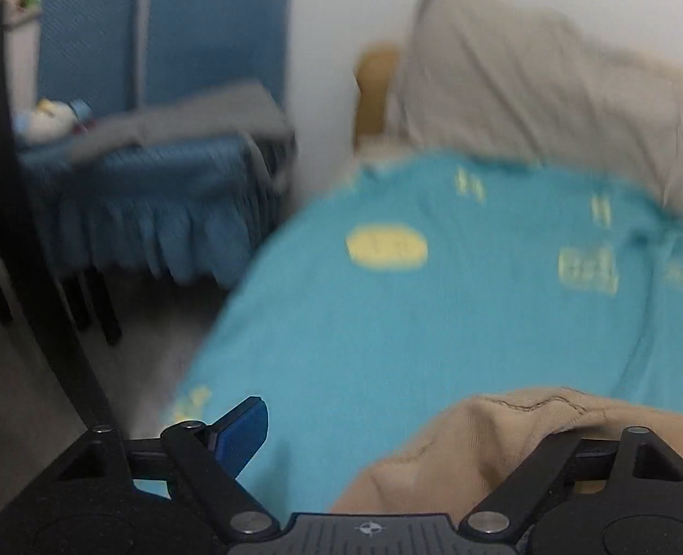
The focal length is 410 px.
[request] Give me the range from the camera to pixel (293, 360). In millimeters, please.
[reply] Roughly 208 millimeters
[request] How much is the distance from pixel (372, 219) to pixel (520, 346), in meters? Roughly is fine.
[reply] Roughly 0.17 meters
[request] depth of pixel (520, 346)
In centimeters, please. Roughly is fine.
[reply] Roughly 21 centimeters
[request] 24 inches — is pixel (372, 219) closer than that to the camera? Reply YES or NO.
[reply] YES
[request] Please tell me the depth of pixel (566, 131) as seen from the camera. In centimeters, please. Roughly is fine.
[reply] Roughly 55 centimeters
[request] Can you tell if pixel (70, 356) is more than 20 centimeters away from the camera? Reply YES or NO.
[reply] YES
